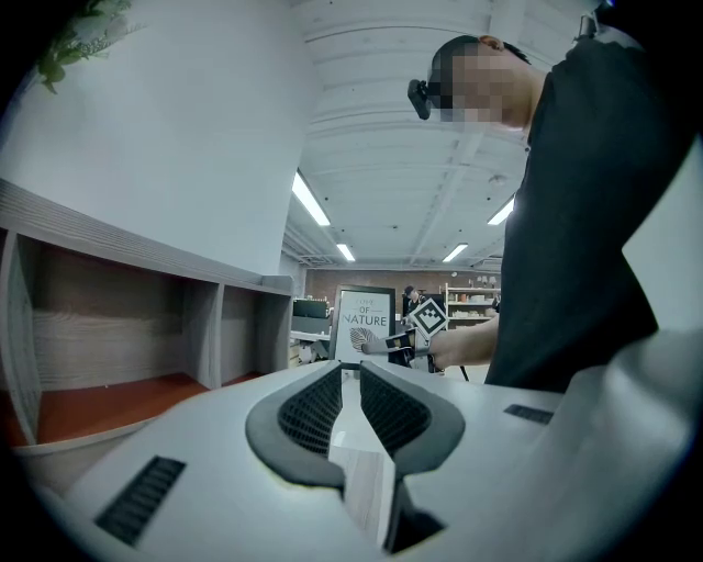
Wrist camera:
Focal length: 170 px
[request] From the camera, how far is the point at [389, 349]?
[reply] About 330 mm from the camera.
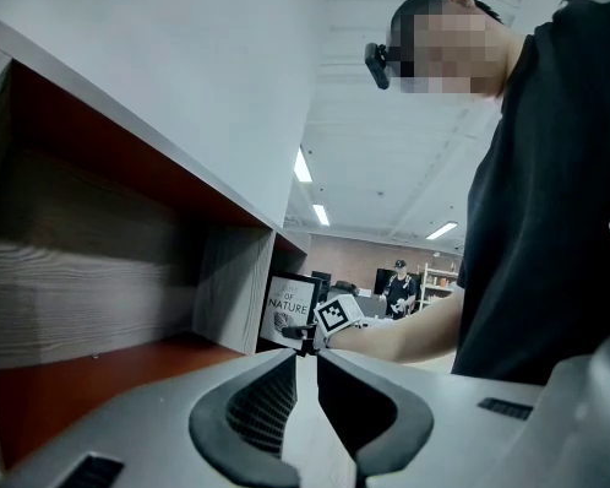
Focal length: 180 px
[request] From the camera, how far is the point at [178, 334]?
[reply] About 253 mm from the camera.
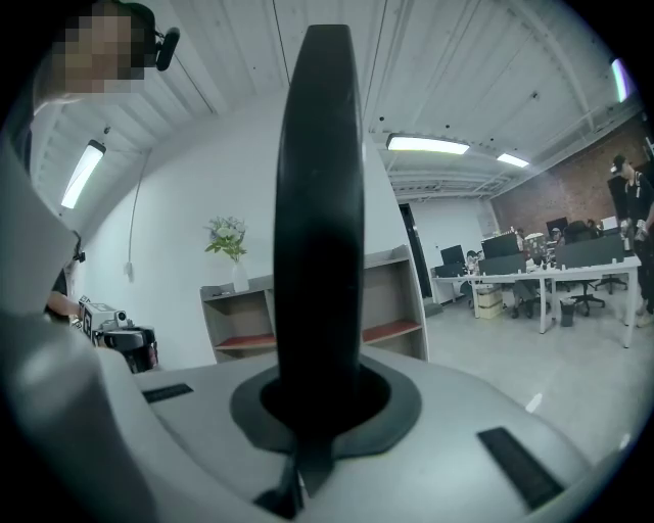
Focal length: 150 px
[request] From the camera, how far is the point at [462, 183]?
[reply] About 2807 mm from the camera.
